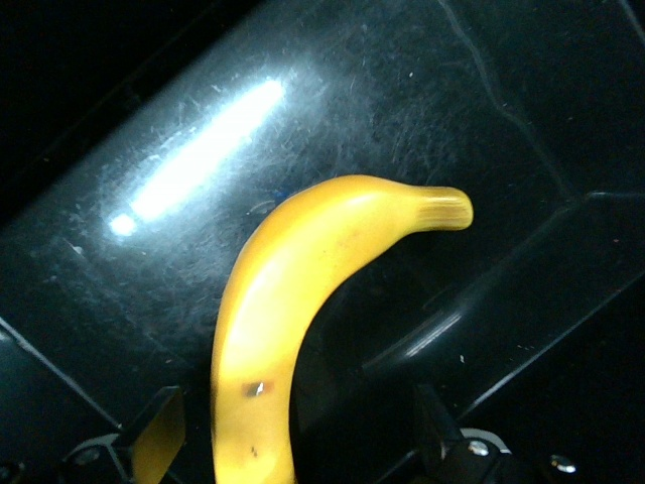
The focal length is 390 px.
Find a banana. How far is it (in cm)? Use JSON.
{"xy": [301, 262], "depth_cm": 14.3}
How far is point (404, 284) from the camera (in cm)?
18.3
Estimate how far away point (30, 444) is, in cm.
16.8
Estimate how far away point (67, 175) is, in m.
0.162
